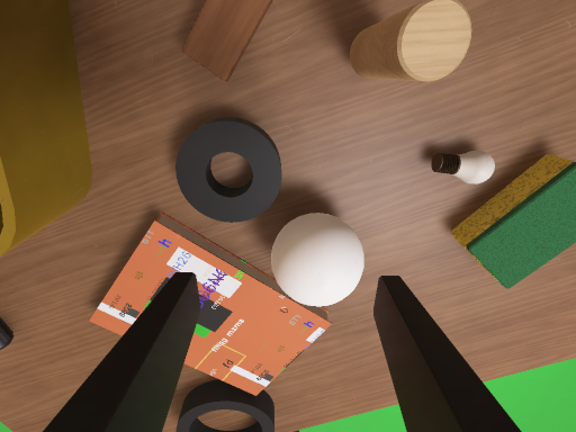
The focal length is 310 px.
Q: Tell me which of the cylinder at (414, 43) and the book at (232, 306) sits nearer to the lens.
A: the cylinder
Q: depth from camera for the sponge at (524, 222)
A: around 0.222 metres
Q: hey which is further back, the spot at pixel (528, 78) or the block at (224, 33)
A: the spot at pixel (528, 78)
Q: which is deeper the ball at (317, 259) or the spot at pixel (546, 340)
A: the spot at pixel (546, 340)
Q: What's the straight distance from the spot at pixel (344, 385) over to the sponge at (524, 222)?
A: around 0.238 metres
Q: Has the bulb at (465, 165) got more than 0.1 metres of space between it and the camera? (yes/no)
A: yes
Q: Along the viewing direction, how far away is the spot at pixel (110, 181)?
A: around 0.226 metres
